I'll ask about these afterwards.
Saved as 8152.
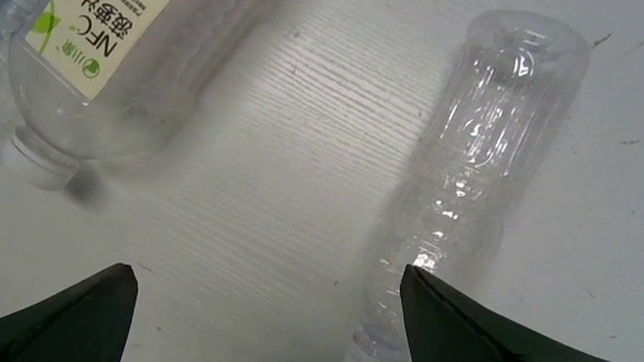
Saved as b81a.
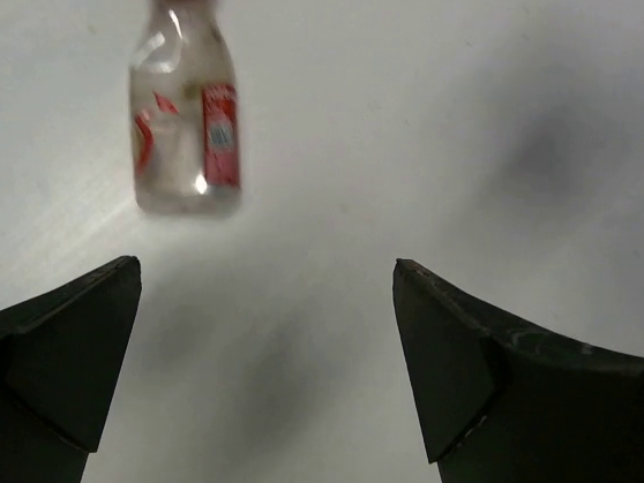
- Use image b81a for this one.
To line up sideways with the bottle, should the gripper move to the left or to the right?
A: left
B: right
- A: left
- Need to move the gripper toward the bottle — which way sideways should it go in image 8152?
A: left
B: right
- B: right
